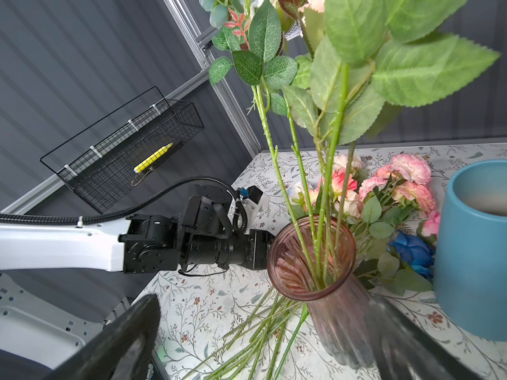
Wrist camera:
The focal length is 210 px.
Operator: If the vase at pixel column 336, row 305 stays put and the dark blue rose at pixel column 414, row 252 is nudged so they separate, which way is the dark blue rose at pixel column 414, row 252 nudged, right or left, as the camera sees it?
A) left
B) right
Robot: B) right
Operator: From the camera's view, which side of the dark blue rose at pixel column 414, row 252 faces away from the vase, right or left, so a sideways reach there won't hit the vase?
A) left
B) right
Robot: B) right
